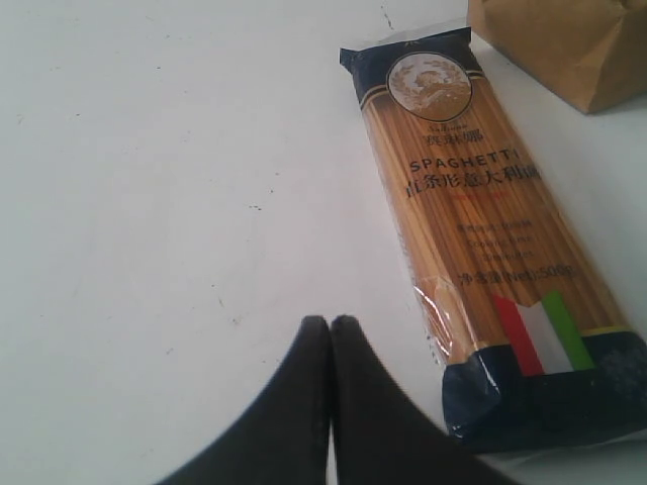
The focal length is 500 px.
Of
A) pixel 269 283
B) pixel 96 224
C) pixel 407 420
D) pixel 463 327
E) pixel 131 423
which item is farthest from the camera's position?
pixel 96 224

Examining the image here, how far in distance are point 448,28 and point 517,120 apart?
0.142 meters

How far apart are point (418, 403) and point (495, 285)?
74mm

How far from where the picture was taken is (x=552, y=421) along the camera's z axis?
5.74 inches

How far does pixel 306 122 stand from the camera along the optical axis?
0.372 meters

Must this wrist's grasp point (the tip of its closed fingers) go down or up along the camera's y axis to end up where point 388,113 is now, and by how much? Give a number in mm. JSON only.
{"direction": "up", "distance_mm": 96}

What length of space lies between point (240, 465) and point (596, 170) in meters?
0.283

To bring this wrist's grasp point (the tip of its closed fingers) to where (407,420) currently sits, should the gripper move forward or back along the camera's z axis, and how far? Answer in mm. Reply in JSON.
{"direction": "back", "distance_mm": 46}

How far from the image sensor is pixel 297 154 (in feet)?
1.149

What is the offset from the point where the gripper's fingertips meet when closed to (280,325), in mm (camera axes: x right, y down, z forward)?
(-23, 23, 141)

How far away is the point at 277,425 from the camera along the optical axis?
0.073 m

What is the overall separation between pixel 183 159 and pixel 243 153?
0.148 ft

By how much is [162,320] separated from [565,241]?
0.673ft

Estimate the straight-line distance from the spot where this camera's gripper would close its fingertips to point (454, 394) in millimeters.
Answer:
61

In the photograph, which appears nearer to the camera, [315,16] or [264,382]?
[264,382]

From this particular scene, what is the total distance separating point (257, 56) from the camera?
449mm

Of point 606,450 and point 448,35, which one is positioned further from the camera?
point 448,35

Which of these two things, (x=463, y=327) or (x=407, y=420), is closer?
(x=407, y=420)

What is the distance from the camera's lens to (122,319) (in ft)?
0.922

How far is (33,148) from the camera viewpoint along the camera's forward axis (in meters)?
0.410

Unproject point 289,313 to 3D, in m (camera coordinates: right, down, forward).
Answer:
(-0.017, 0.050, 0.265)

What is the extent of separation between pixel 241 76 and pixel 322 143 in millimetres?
125

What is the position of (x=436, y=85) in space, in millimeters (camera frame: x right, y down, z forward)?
(71, -84, 310)

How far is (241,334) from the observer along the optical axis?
0.261 metres

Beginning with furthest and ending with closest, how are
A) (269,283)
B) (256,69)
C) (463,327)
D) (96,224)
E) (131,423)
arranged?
1. (256,69)
2. (96,224)
3. (269,283)
4. (131,423)
5. (463,327)

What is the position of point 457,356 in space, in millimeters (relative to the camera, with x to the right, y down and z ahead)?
(45, 46, 167)

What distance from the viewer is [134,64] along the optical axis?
0.474m
